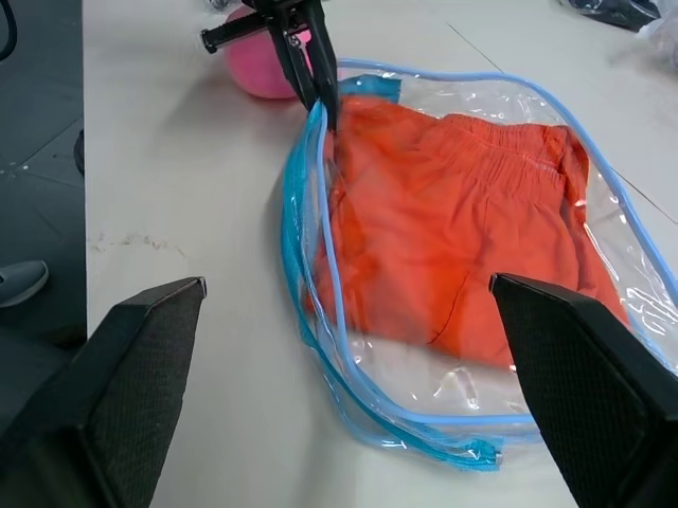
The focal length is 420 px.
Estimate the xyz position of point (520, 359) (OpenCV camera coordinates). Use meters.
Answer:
(0.041, 0.023, 0.090)

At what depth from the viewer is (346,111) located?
29.5cm

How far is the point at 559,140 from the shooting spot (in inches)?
11.69

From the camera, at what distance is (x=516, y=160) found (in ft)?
0.928

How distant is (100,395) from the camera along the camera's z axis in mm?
56

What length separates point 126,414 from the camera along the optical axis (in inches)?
2.46

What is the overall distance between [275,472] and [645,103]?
51.5 cm

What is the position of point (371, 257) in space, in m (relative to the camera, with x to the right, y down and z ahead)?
(0.021, 0.003, 0.223)

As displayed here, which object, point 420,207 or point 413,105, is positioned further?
point 413,105

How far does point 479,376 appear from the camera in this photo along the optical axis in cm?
21.4

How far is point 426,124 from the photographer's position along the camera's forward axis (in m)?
0.298

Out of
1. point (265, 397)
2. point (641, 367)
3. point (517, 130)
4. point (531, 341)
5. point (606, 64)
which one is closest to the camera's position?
point (641, 367)

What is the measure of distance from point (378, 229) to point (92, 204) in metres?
0.184

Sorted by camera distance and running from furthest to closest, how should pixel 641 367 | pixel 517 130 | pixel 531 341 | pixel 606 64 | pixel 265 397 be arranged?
pixel 606 64 > pixel 517 130 > pixel 265 397 > pixel 531 341 > pixel 641 367

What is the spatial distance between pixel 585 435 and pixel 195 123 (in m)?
0.332

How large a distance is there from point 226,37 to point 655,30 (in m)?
0.538

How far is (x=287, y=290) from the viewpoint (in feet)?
0.781

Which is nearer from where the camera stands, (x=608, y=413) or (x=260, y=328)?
(x=608, y=413)

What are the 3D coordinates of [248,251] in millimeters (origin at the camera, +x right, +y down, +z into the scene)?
(-51, -1, 256)

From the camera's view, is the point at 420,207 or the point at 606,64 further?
the point at 606,64

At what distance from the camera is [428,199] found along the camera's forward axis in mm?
253

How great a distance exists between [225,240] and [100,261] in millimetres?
72
